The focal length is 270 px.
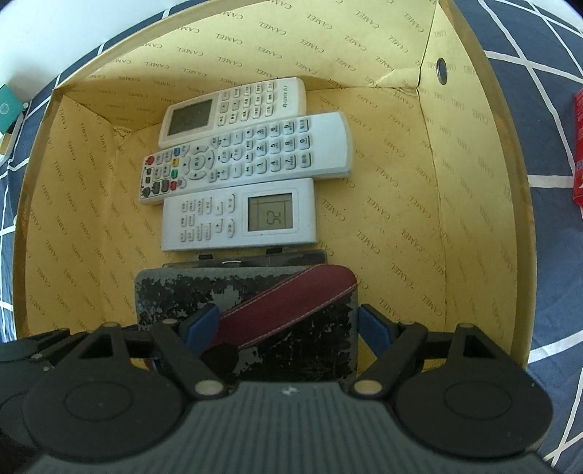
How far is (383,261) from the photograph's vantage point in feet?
0.59

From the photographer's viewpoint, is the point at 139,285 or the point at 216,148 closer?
the point at 139,285

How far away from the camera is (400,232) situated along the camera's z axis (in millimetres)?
177

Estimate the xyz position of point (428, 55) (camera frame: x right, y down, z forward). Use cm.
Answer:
(10.3, -13.8, 14.4)

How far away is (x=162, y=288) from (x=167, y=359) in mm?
72

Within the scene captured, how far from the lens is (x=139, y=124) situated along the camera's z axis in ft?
0.77

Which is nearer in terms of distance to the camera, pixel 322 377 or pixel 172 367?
pixel 172 367

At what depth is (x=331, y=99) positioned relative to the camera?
0.657ft

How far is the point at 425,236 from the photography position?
0.567ft

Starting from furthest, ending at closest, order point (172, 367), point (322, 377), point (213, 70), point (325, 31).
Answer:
point (213, 70)
point (325, 31)
point (322, 377)
point (172, 367)

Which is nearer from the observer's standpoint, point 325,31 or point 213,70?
point 325,31

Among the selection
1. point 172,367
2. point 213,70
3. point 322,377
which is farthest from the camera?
point 213,70

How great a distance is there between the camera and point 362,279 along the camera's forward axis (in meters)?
0.18

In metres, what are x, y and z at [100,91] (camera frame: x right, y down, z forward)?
(-0.167, -0.135, 0.170)

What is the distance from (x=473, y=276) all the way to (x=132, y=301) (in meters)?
0.27

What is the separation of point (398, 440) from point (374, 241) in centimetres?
15.3

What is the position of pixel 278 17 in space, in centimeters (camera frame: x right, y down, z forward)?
(-0.6, -14.5, 13.0)

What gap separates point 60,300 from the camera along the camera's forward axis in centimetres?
17.3

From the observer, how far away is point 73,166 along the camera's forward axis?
0.18m

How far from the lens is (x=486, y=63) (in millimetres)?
73

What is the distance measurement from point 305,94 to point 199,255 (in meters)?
0.15

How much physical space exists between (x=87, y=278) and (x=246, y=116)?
0.685ft

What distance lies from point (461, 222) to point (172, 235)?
0.651 ft
